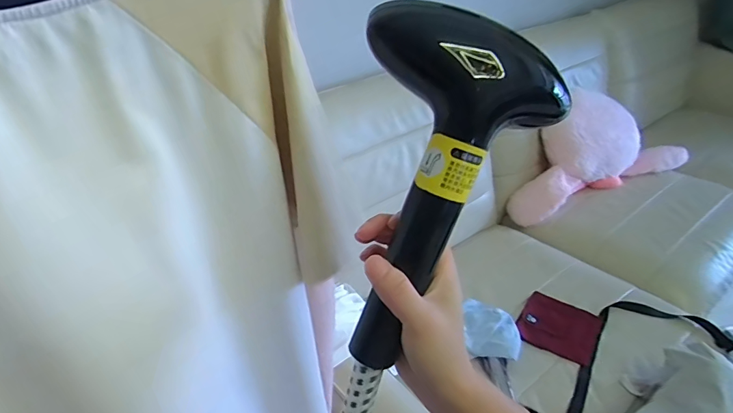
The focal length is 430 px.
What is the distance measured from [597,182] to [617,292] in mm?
489

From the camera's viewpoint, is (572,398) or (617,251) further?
(617,251)

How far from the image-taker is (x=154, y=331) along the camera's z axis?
306 millimetres

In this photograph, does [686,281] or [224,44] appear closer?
[224,44]

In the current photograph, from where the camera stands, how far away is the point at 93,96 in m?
0.26

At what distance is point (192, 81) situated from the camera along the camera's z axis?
0.953 feet

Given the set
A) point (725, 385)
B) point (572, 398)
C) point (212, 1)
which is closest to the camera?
point (212, 1)

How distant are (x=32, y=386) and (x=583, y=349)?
1032 millimetres

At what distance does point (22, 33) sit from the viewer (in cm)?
22.3

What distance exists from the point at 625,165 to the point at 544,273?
52.0 centimetres

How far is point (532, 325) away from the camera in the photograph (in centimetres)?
106.2

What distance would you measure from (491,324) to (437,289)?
81.3cm

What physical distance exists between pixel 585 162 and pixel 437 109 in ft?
4.45

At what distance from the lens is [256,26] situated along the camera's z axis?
304mm

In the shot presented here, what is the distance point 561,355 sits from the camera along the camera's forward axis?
3.280 ft

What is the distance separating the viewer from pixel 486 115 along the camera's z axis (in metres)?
0.28

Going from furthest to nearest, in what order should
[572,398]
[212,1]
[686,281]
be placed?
[686,281]
[572,398]
[212,1]

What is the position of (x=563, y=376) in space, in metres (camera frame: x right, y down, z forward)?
(0.425, 0.367, 0.934)

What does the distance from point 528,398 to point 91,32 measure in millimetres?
988

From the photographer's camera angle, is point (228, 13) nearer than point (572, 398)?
Yes

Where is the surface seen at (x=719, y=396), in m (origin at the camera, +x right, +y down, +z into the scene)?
(0.596, 0.321, 0.730)

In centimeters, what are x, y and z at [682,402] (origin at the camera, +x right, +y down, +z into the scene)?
(54.8, 34.0, 75.2)

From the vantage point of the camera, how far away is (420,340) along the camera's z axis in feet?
0.90
